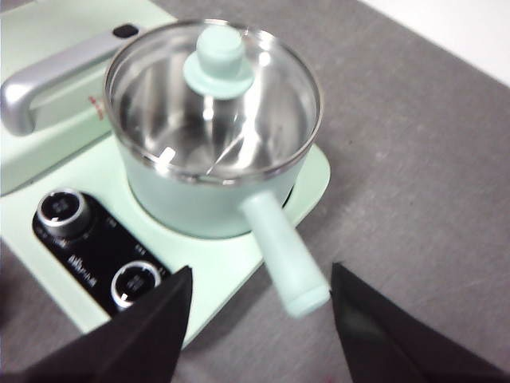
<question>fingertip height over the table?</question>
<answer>21.5 cm</answer>
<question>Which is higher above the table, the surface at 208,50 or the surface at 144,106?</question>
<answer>The surface at 208,50</answer>
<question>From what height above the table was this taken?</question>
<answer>33.3 cm</answer>
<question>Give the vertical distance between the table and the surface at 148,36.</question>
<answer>15.1 cm</answer>
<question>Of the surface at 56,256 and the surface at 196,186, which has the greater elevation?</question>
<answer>The surface at 196,186</answer>
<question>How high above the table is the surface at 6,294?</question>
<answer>0.0 cm</answer>
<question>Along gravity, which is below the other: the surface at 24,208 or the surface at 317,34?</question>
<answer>The surface at 317,34</answer>
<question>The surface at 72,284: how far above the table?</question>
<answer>5.6 cm</answer>
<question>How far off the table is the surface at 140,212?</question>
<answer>5.6 cm</answer>
